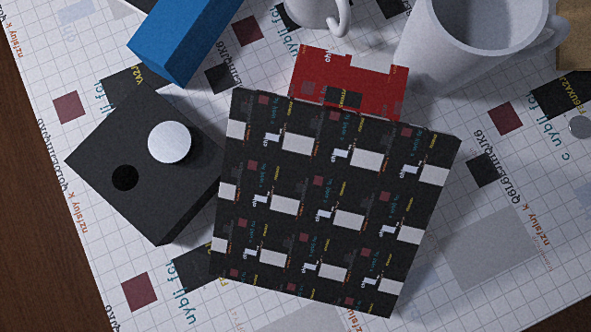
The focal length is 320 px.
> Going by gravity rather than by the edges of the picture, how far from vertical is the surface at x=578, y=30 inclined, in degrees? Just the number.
78
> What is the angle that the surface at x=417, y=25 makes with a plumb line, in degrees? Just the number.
3
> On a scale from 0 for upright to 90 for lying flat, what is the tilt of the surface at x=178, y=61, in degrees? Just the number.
0
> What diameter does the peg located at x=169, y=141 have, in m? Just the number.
0.037
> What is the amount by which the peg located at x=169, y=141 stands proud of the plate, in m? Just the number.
0.011
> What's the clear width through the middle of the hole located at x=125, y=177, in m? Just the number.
0.024
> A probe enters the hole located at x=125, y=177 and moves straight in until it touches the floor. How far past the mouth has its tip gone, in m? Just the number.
0.028
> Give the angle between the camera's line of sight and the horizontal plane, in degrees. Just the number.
82
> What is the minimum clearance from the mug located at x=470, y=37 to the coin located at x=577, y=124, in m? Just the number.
0.083
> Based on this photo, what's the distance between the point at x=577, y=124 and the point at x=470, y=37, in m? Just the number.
0.139
